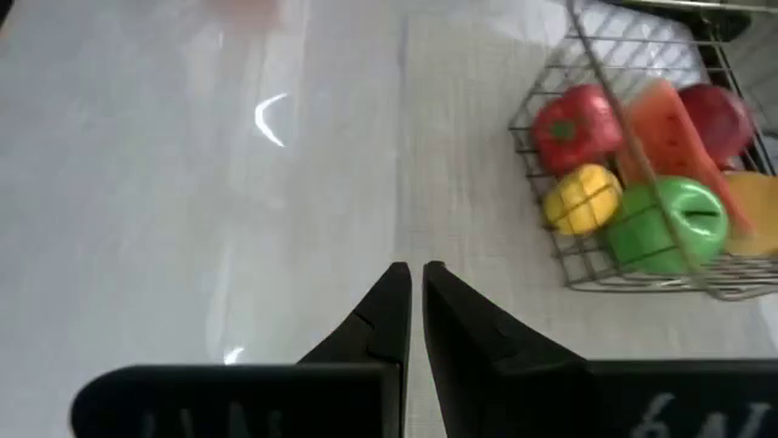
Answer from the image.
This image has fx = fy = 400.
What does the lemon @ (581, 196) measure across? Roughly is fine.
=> 6 centimetres.
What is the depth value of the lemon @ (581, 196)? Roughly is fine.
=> 31 centimetres.
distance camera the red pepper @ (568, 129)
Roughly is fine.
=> 33 centimetres.
